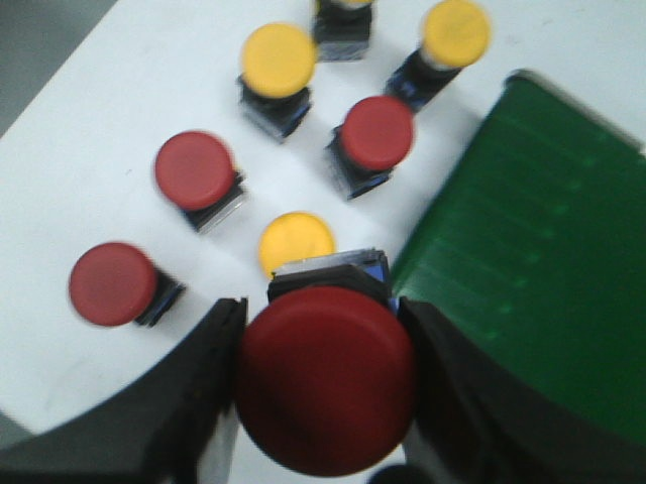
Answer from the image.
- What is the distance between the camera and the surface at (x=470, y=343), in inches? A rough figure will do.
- Approx. 4 inches.
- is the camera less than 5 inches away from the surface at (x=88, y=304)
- No.
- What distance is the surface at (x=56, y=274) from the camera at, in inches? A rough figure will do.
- Approx. 12 inches.
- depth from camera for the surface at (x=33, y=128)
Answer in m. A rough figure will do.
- Approx. 0.31 metres.
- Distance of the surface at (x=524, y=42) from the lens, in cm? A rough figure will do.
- Approx. 35 centimetres.
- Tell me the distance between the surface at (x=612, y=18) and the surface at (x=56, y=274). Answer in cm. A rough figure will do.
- Approx. 42 centimetres.
